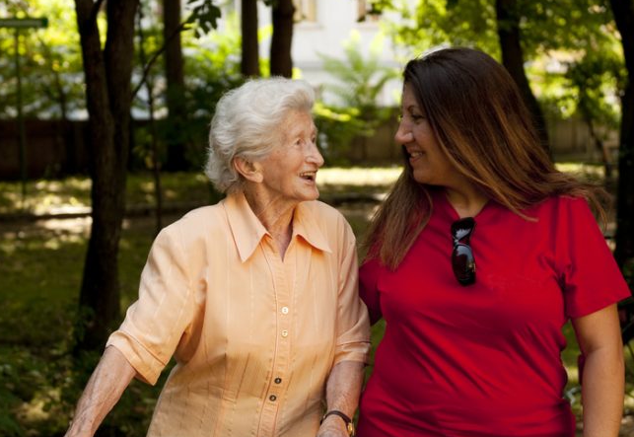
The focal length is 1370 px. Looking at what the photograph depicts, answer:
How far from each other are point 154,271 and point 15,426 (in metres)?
3.71

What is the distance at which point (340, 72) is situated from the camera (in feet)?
117

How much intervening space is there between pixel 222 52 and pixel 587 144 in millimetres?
13510

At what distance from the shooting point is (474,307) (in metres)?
3.16

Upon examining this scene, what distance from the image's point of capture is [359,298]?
136 inches

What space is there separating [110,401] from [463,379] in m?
0.82

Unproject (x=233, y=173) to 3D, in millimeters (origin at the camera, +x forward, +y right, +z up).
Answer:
(3343, -205, 111)

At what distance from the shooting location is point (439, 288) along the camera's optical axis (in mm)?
3208

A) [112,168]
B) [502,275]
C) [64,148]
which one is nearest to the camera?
[502,275]

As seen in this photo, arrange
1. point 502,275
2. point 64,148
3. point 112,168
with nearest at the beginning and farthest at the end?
point 502,275 → point 112,168 → point 64,148

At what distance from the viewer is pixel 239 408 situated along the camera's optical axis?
10.8ft

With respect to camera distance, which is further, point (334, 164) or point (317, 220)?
point (334, 164)

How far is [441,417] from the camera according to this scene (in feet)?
10.5

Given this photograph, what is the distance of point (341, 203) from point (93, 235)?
1436 cm

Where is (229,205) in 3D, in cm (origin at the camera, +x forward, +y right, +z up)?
(336, -21, 3)

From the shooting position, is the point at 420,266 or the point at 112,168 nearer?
the point at 420,266

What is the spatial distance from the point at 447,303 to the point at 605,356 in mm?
392

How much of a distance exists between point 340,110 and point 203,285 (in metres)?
29.6

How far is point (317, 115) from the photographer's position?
28.6 metres

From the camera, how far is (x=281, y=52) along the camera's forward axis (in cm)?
1673

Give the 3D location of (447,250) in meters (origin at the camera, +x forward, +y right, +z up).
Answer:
(3.26, 0.31, -0.07)

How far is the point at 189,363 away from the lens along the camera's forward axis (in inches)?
131

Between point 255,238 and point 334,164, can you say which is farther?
point 334,164
